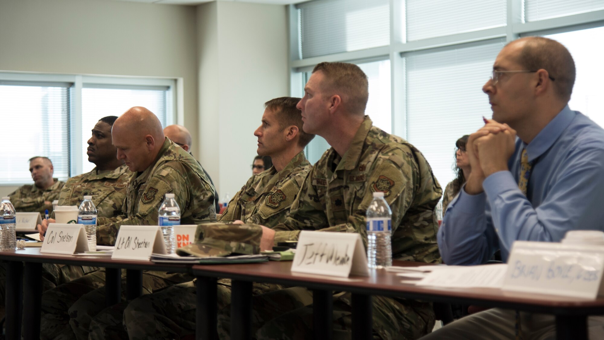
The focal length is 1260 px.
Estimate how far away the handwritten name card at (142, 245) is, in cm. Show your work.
Edge pixels: (113, 250), (166, 251)
True size: about 17.2 cm
Size in the image = sqrt((166 - 113)^2 + (251 - 250)^2) = 53 px
Distance = focal length * true size / size in the image = 1260 * 17.2 / 53 = 408.9 cm
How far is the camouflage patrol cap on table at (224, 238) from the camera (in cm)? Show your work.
Edge pixels: (176, 249), (260, 249)
True size: about 24.7 cm
Size in the image = 260 - 176 = 84 px
Distance = focal length * true size / size in the image = 1260 * 24.7 / 84 = 370.5 cm
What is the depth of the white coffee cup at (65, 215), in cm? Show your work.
Edge pixels: (52, 211), (78, 211)
True size: about 10.9 cm
Size in the image = 78 - 52 = 26 px
Distance = focal length * true size / size in the image = 1260 * 10.9 / 26 = 528.2 cm
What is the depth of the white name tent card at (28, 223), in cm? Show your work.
Edge pixels: (15, 221), (41, 221)
True size: about 19.3 cm
Size in the image = 41 - 15 = 26 px
Distance = focal length * true size / size in the image = 1260 * 19.3 / 26 = 935.3 cm
